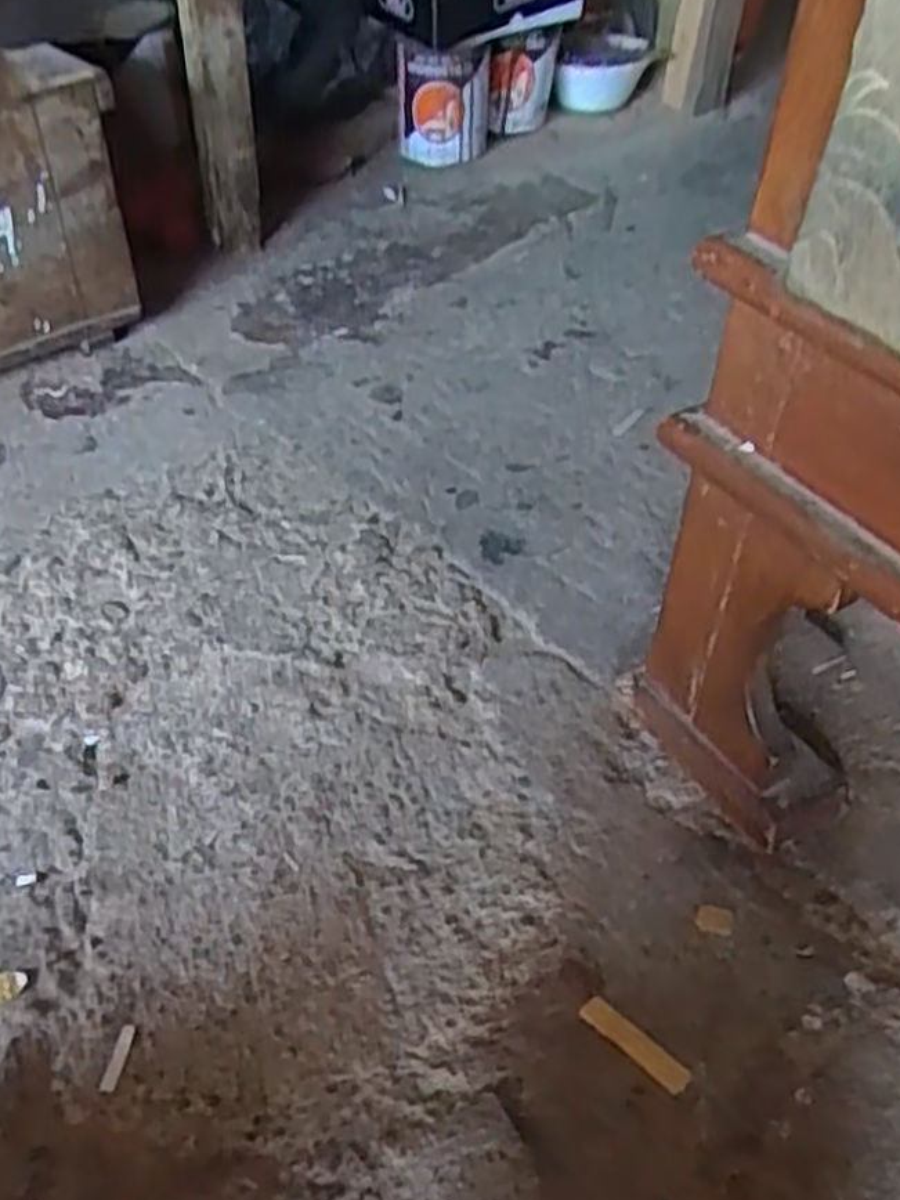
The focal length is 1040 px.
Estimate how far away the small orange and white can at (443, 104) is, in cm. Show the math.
Endpoints: (443, 52), (443, 168)
Real size ~ 14.3 cm
Size in the image = 168 - 52 = 116 px
Distance = focal length * real size / size in the image = 1040 * 14.3 / 116 = 128.2 cm
